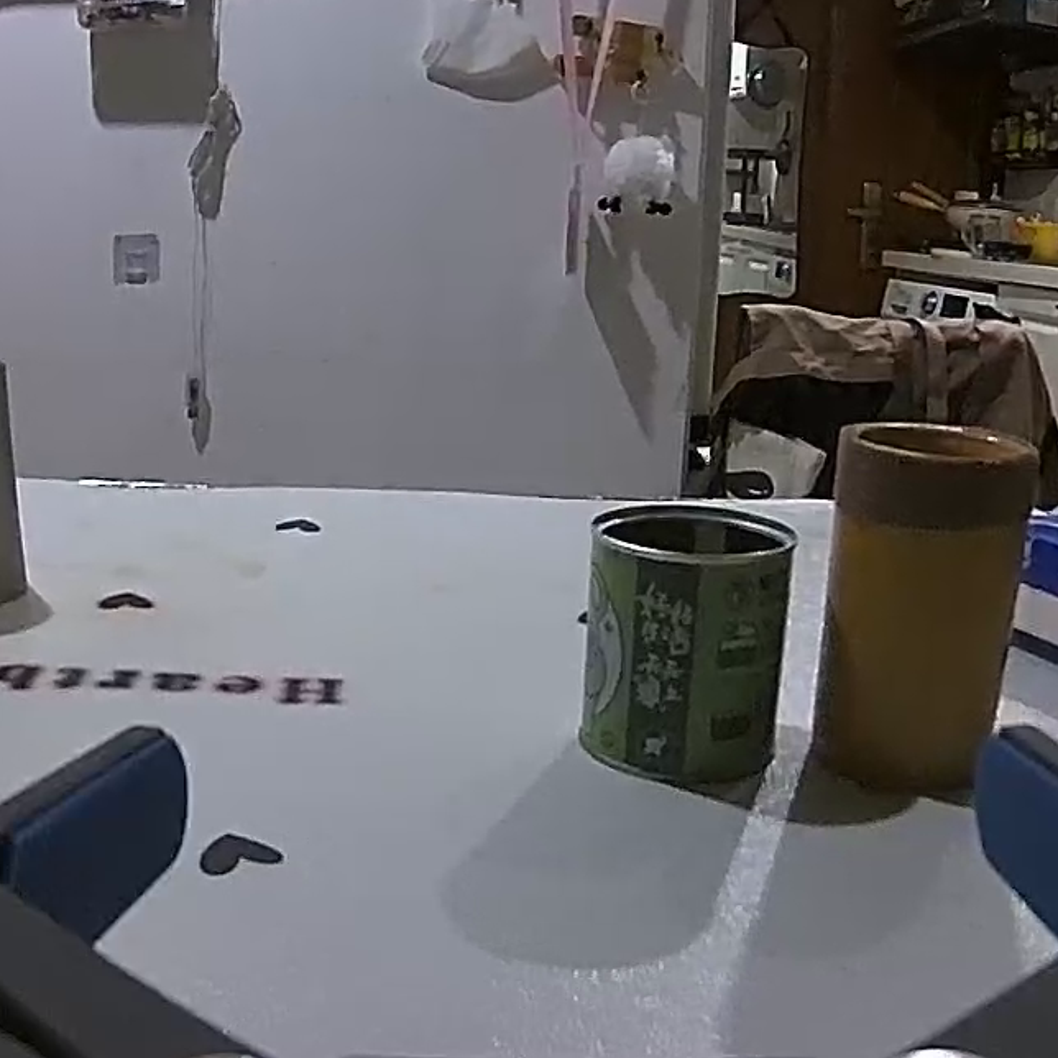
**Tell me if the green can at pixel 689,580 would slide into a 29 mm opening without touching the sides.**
no

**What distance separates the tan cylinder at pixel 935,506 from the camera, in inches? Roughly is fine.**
16 in

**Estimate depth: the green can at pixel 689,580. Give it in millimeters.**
402 mm

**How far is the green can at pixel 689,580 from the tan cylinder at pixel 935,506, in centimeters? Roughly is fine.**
9 cm

